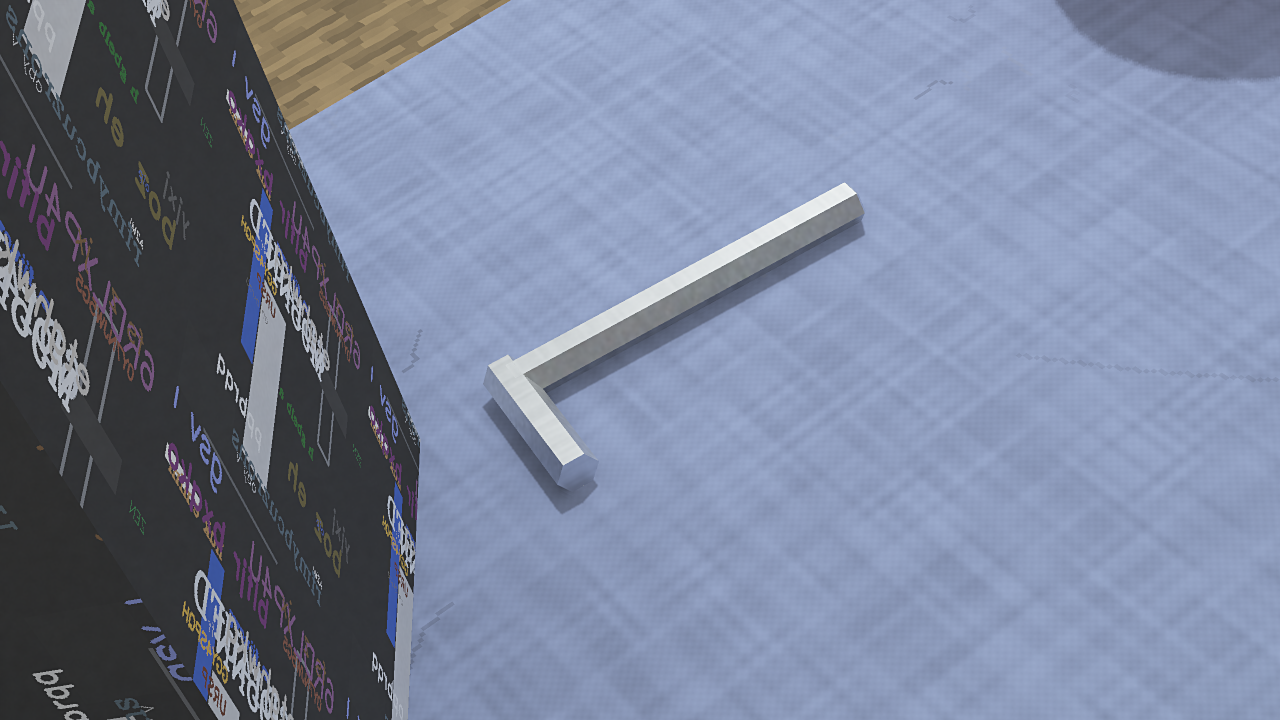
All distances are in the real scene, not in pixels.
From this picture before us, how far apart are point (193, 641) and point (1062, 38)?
0.20m

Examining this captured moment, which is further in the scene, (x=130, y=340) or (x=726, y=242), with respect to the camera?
(x=726, y=242)

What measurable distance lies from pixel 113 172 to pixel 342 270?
0.263 ft

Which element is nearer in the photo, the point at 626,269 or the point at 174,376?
the point at 174,376

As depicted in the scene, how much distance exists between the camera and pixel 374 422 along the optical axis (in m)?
0.27

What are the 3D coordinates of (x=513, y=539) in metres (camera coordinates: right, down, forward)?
(-0.018, 0.026, 0.275)

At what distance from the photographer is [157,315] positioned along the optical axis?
0.618 ft

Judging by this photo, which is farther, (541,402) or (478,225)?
(478,225)

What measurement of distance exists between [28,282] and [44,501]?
0.02 metres

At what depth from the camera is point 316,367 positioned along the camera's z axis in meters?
0.24

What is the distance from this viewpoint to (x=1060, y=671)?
242mm

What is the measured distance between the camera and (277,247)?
23.4cm

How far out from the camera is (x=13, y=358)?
0.15 meters

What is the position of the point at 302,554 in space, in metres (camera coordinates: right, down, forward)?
(-0.040, 0.023, 0.222)

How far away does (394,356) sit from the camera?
1.007ft

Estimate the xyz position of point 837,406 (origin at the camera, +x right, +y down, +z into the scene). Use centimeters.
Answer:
(2.9, 0.7, 28.1)

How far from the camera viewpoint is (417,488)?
0.933ft

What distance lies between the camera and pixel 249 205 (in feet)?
0.74

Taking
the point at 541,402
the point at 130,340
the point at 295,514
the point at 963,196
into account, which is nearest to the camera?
the point at 130,340

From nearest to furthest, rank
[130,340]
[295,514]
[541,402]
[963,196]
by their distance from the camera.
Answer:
[130,340] < [295,514] < [541,402] < [963,196]

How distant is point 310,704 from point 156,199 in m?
0.06

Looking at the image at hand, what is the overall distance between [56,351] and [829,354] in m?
0.15

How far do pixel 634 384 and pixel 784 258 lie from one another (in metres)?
0.03
